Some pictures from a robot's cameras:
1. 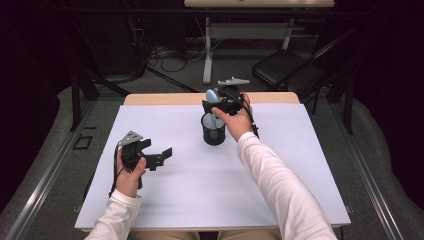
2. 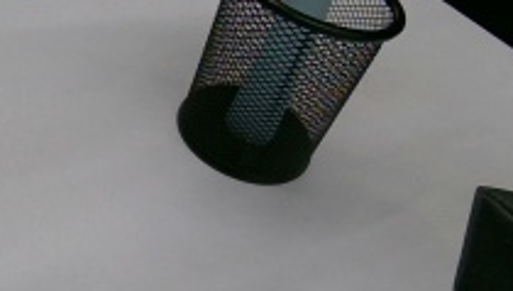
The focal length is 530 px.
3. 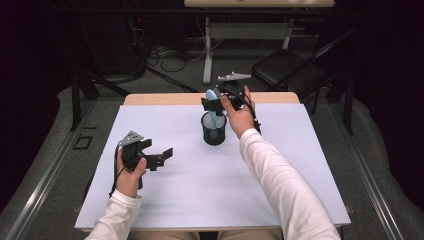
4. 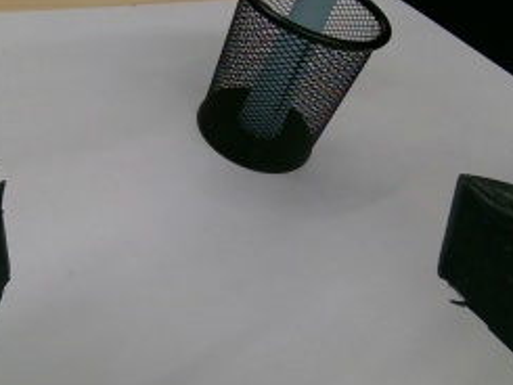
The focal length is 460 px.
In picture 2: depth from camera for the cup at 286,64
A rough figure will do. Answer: About 251 mm.
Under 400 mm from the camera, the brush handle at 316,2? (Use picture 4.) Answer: Yep.
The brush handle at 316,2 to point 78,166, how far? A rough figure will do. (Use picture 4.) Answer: About 161 mm.
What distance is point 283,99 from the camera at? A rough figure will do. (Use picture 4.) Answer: About 258 mm.
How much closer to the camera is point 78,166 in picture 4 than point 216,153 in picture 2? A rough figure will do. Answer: 42 mm.
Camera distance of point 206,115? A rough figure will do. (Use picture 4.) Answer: About 295 mm.
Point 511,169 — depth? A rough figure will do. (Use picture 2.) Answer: About 414 mm.
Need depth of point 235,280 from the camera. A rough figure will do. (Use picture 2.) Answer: About 243 mm.
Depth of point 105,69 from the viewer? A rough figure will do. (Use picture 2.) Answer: About 327 mm.
